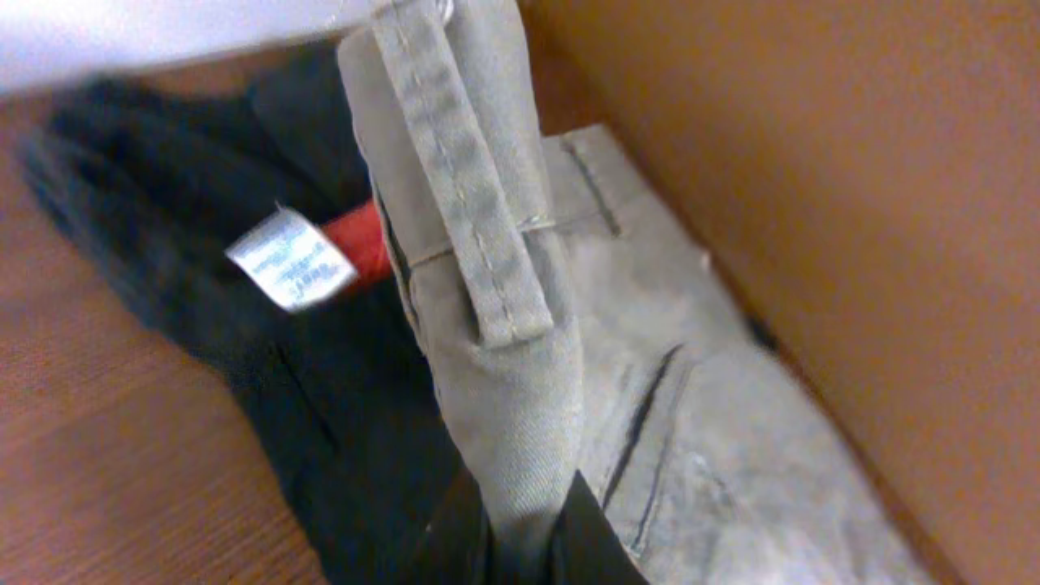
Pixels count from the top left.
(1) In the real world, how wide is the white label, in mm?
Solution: Approx. 40 mm
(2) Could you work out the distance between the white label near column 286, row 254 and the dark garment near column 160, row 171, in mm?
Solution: Approx. 71 mm
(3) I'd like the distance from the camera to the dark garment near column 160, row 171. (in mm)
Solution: Approx. 224 mm
